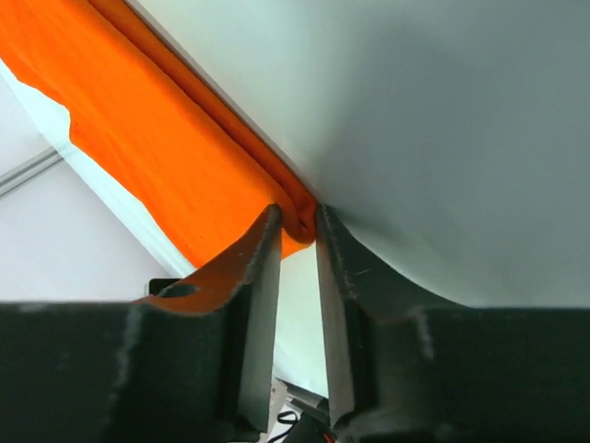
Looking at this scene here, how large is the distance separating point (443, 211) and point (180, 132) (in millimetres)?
131

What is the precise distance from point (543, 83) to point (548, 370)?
6.8 centimetres

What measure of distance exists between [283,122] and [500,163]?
7.9 cm

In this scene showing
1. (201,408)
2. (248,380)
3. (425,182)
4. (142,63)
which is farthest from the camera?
(142,63)

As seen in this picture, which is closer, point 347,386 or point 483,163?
point 347,386

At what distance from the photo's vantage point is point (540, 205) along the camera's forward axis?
0.089m

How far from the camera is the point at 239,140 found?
6.27 inches

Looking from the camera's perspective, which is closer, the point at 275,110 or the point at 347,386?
the point at 347,386

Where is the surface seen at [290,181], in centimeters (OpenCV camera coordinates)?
(-0.2, -1.7, 15.6)

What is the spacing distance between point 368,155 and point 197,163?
102mm

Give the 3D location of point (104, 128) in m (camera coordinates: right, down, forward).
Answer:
(-0.134, -0.066, 0.255)

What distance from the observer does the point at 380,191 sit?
0.125 meters

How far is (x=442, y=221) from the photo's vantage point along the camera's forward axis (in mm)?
113

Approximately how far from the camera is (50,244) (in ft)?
2.785

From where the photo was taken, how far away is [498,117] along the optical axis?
0.279 feet

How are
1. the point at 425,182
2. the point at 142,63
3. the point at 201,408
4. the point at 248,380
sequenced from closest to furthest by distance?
1. the point at 201,408
2. the point at 248,380
3. the point at 425,182
4. the point at 142,63

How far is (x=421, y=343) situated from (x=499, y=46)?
0.243 ft

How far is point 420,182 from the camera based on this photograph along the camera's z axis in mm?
111

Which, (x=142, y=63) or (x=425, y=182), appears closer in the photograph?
(x=425, y=182)

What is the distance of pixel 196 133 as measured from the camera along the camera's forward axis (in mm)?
170

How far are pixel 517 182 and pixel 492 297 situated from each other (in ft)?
0.142

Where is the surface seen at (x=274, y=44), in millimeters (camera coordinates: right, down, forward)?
(-7, -59, 122)

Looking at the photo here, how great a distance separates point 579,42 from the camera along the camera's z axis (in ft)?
0.221
